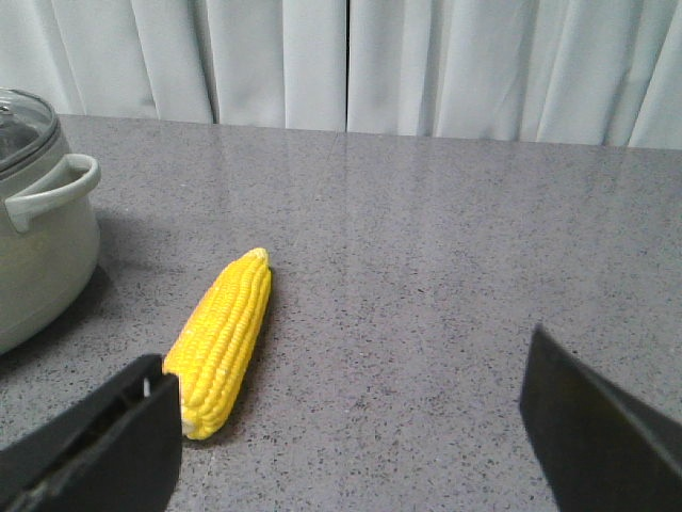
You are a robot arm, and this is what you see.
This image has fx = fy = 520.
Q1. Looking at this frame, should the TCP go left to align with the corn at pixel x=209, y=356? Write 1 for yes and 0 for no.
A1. 1

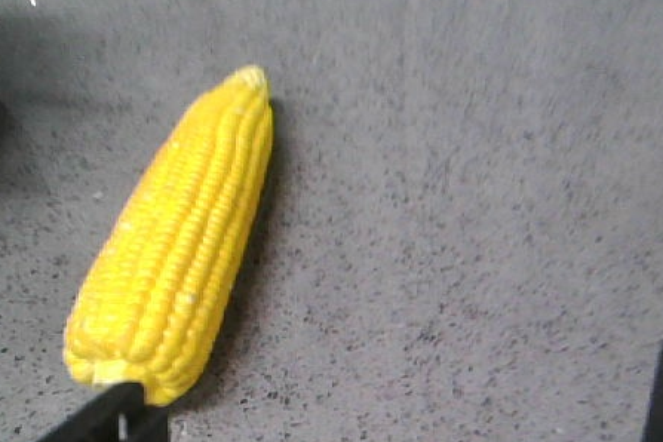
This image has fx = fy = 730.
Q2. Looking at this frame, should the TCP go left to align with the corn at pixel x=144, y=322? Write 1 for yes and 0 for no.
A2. 1

